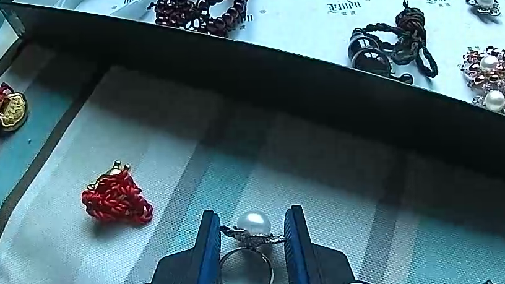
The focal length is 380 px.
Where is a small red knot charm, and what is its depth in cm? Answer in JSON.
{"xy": [117, 197], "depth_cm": 13.1}
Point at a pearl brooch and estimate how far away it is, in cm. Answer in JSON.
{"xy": [502, 79], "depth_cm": 13.9}
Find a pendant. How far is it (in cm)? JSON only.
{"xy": [12, 109], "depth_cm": 17.0}
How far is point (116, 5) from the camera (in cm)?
22.0
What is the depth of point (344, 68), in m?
0.121
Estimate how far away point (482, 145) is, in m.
0.119
